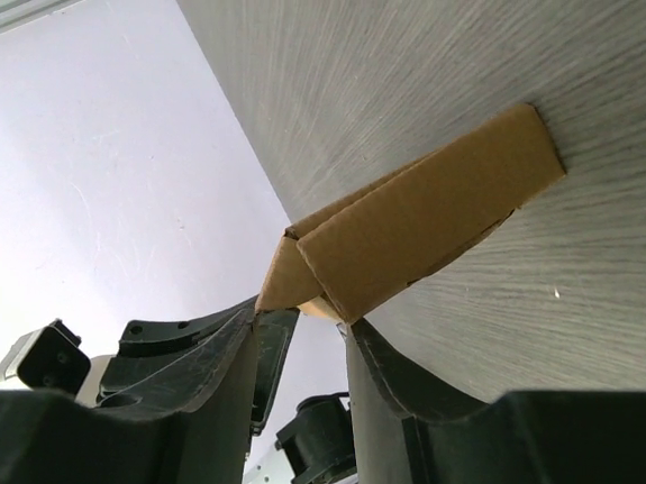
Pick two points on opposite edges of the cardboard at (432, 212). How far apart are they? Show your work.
Real span ≈ 9.4 cm
Opposite edges: (258, 309), (553, 145)
Span in pixels = √((553 − 258)² + (309 − 145)²) = 338 px
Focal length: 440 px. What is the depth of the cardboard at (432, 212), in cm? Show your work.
Depth = focal length × real span / span in pixels = 440 × 9.4 / 338 = 12.2 cm
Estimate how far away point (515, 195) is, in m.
0.122
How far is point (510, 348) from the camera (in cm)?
21.7
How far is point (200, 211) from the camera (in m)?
0.776
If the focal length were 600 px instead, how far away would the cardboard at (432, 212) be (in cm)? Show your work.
Depth = focal length × real span / span in pixels = 600 × 9.4 / 338 = 16.7 cm
